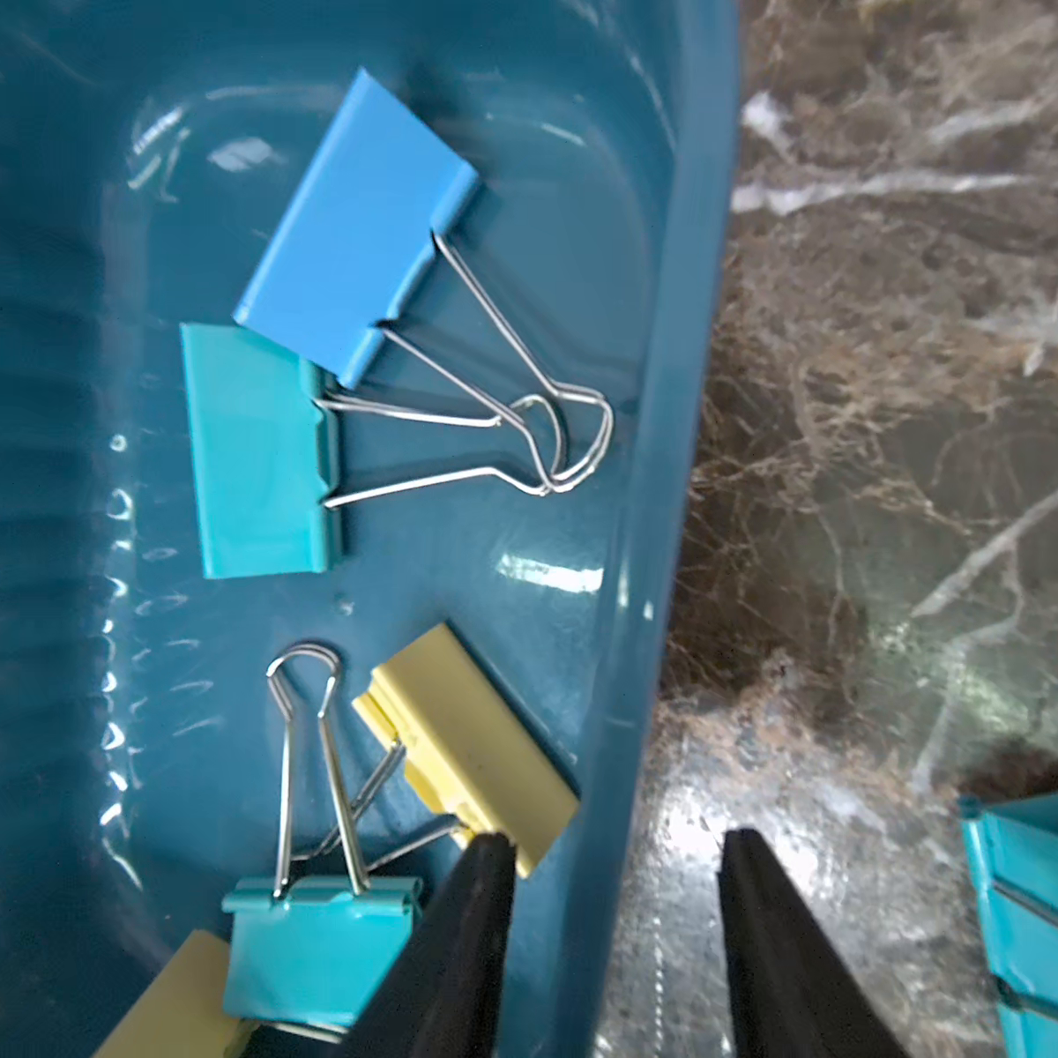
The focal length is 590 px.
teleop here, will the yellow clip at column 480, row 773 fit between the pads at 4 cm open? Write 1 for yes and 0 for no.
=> 1
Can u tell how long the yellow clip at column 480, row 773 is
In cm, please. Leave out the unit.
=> 5.0
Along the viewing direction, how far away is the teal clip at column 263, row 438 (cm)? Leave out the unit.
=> 13.0
